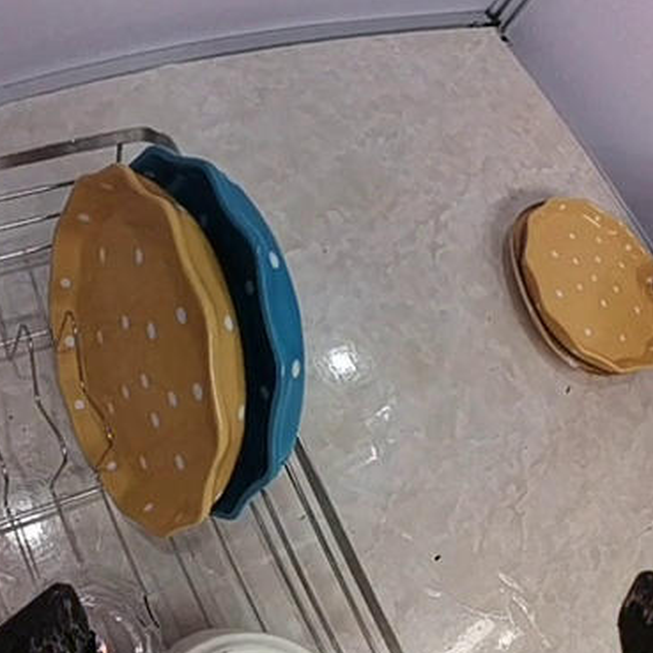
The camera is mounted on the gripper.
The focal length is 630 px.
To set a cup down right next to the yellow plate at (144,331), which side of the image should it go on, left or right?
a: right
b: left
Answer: b
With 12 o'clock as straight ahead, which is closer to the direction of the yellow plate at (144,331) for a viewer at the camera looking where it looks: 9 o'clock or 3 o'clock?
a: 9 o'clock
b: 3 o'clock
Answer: a
